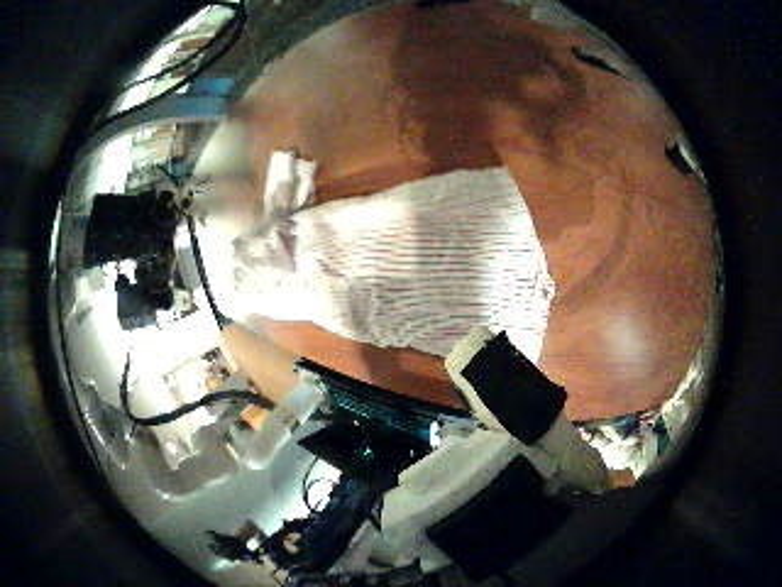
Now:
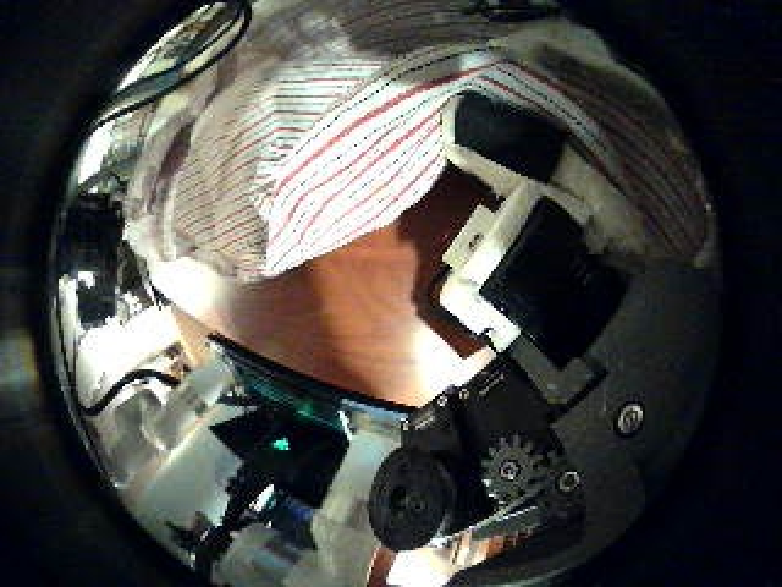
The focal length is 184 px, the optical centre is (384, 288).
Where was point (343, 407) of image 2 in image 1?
[438, 419]
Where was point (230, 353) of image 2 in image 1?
[327, 379]
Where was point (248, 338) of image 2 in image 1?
[390, 383]
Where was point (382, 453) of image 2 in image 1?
[466, 450]
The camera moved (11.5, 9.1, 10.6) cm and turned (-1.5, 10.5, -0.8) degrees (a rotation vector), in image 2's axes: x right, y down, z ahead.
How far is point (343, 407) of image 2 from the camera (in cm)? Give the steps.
In image 1: (438, 419)
Lens distortion: too large to triangulate
Depth by eye: about 26.3 cm
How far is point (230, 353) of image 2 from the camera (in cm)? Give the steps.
In image 1: (327, 379)
Lens distortion: too large to triangulate
Depth by eye: about 34.6 cm
